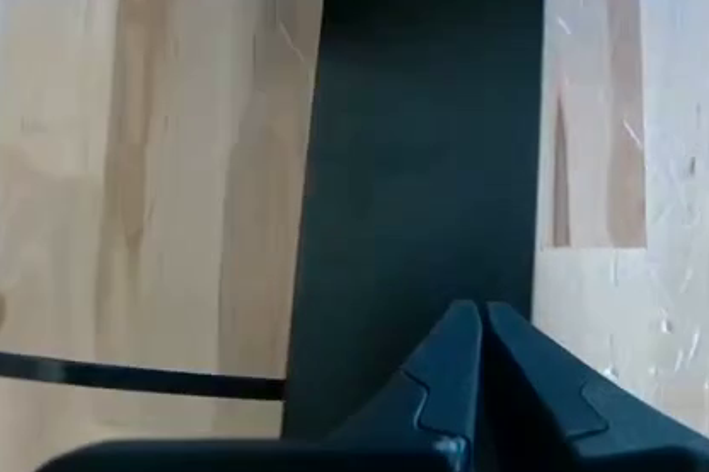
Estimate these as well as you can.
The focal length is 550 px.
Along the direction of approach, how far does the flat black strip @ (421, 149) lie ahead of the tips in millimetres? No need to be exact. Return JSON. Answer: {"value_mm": 54}
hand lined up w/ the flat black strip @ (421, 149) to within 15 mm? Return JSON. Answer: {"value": false}
